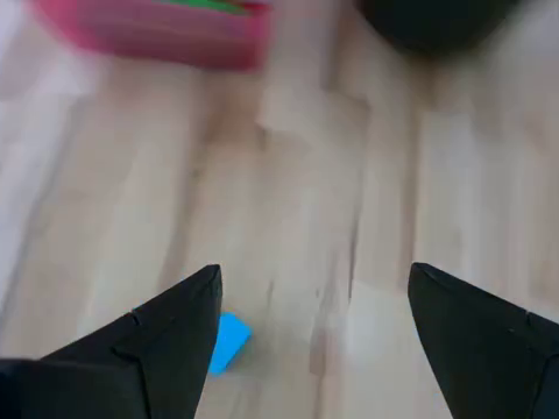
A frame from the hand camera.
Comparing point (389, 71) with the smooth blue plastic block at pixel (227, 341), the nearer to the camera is the smooth blue plastic block at pixel (227, 341).
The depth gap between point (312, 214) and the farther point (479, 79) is 50 millimeters.
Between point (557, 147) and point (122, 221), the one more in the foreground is point (122, 221).
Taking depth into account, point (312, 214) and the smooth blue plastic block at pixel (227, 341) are 110 millimeters apart.
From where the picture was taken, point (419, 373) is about 250 millimeters away.
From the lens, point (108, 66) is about 310 millimeters away.
